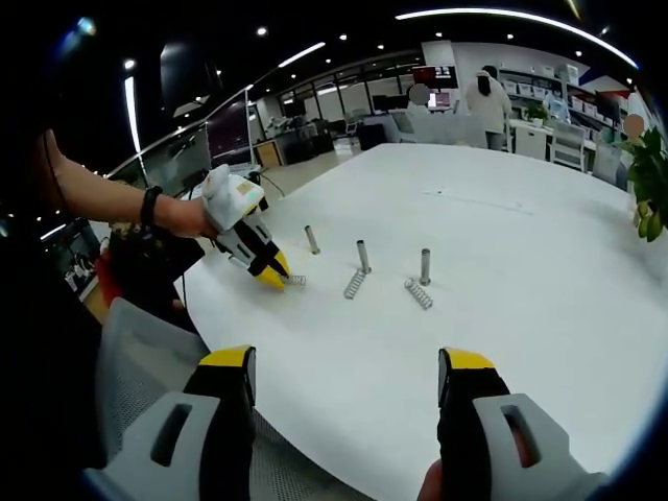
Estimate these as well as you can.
Guess how far point [485, 300] is from the lens. Report lengths in mm.
Depth: 249 millimeters.

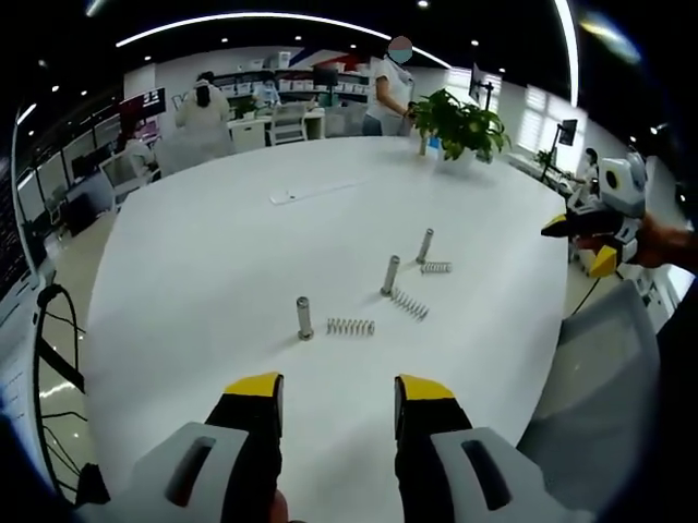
Guess how far point [254, 85] is from the lens. Report lengths in mm.
Depth: 3705 millimeters.

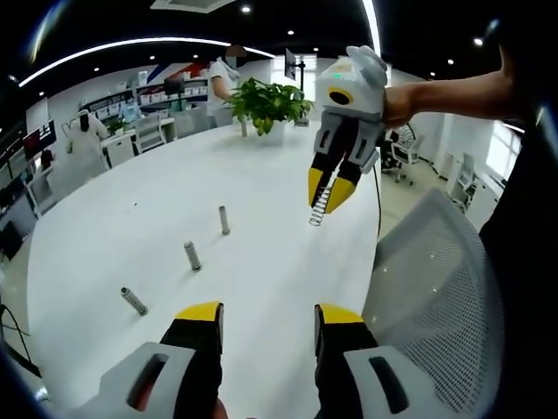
Guess how far point [420, 291] is from the lens. Report lengths in mm.
Depth: 206 millimeters.

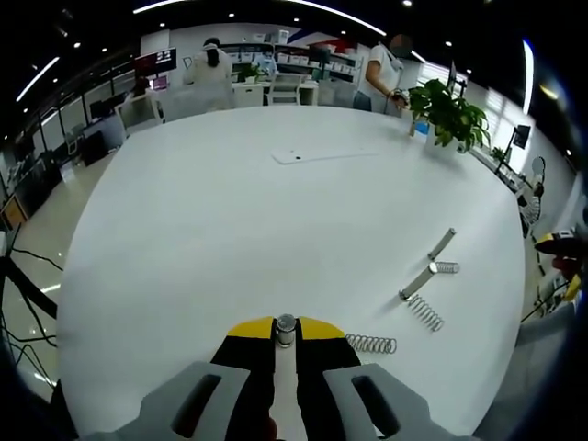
Guess how far point [344, 85] is from the lens. Report lengths in mm.
Depth: 2468 millimeters.

